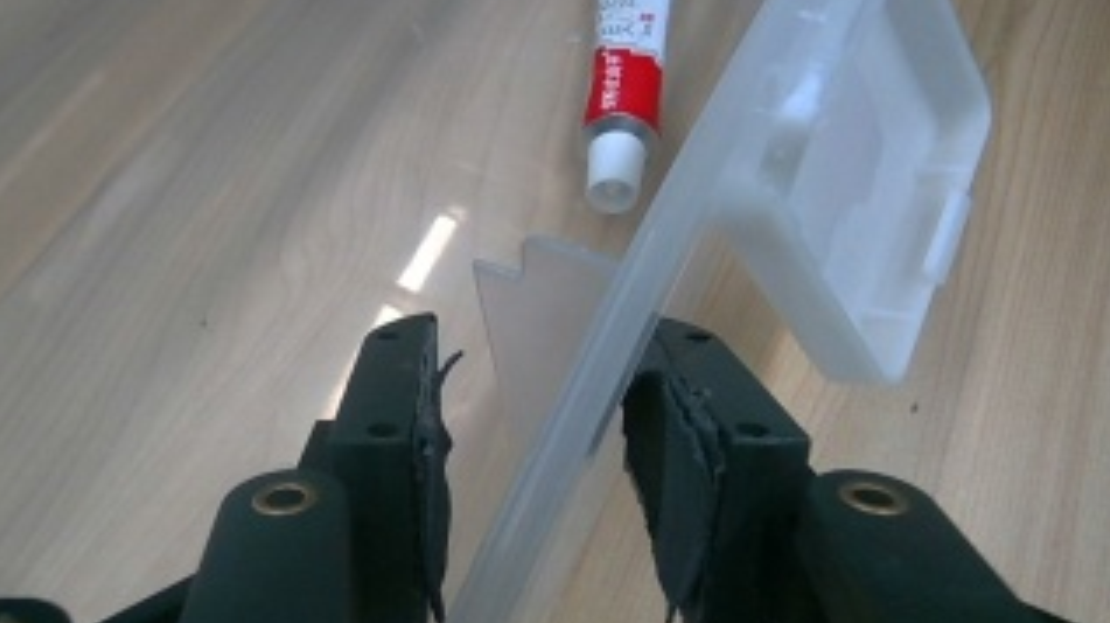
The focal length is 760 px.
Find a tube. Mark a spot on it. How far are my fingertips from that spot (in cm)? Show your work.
Where the fingertips would meet: at (551, 406), depth ≈ 11.2 cm
Tube: at (621, 47), depth ≈ 20.7 cm
Ahead = object depth - fingertip depth = 20.7 - 11.2 = 9.5 cm
Right of the fingertips ≈ 2.8 cm
Down from the fingertips ≈ -9.7 cm
Distance = sqrt(ahead^2 + right^2 + down^2) = sqrt(9.5^2 + 2.8^2 + (-9.7)^2) = 13.9 cm
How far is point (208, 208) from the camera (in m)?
0.222
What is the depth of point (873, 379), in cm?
12.4
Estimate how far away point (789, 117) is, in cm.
9.3
